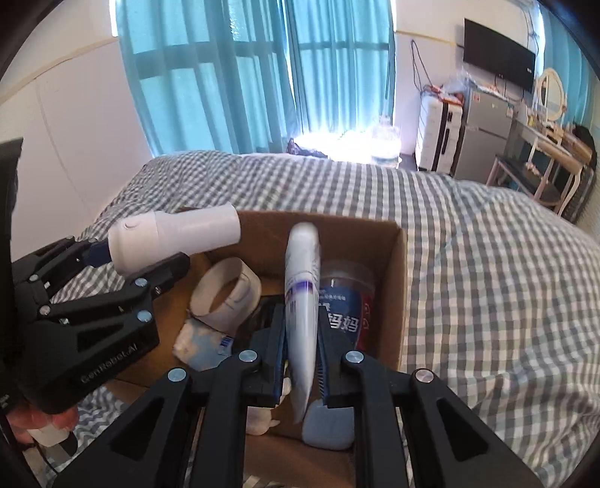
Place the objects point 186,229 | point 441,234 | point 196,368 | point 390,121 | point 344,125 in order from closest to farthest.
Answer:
1. point 186,229
2. point 196,368
3. point 441,234
4. point 390,121
5. point 344,125

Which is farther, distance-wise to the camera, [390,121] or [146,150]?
[390,121]

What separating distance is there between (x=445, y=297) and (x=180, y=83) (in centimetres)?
119.5

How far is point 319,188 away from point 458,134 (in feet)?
5.123

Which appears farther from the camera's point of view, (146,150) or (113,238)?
(146,150)

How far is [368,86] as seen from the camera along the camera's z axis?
1.593m

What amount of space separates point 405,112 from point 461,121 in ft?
1.838

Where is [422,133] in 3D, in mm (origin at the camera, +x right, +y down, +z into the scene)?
(926, -897, 1401)

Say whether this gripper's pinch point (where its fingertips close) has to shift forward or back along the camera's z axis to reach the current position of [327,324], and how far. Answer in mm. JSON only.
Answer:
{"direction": "back", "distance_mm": 29}

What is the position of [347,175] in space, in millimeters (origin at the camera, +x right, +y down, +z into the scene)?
(82, -130, 374)

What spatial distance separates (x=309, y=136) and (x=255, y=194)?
1.910 metres

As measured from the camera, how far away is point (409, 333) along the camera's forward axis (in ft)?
0.666

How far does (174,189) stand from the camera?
1.419 ft

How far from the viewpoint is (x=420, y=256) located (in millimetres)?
249

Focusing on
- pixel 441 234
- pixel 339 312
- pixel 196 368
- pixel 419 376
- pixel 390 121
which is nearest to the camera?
pixel 419 376

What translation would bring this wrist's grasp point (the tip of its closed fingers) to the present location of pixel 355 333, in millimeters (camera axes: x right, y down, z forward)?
(42, 26, 38)

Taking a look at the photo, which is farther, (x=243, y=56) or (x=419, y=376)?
(x=243, y=56)

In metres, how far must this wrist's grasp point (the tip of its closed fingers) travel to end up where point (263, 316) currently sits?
0.087

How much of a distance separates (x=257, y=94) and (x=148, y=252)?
1583 millimetres

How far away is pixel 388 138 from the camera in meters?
1.295

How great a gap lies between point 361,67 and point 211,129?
1459 millimetres

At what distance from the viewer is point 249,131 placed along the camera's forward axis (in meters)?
1.334

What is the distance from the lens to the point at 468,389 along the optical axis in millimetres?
130

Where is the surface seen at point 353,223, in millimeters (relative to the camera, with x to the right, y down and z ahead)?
(40, -21, 169)

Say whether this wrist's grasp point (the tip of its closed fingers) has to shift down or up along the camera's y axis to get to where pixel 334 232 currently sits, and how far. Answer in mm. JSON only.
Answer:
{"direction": "up", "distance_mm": 52}

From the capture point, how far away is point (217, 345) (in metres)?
0.206

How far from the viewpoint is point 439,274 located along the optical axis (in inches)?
8.91
